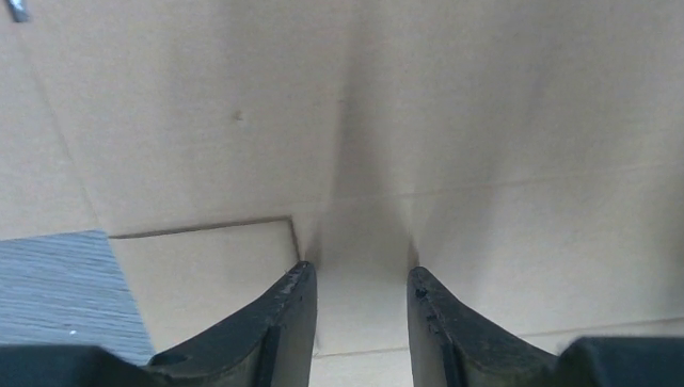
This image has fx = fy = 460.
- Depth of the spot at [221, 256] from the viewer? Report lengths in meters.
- I'd say 0.149m.
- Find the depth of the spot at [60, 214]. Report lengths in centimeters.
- It's roughly 14.5cm from the lens.
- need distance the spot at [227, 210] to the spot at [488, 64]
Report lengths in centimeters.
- Looks like 8.6cm.
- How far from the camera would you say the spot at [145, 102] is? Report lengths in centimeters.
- I'd estimate 13.0cm.
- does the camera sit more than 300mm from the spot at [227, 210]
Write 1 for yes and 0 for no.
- 0
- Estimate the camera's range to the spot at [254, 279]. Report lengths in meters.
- Around 0.152m.
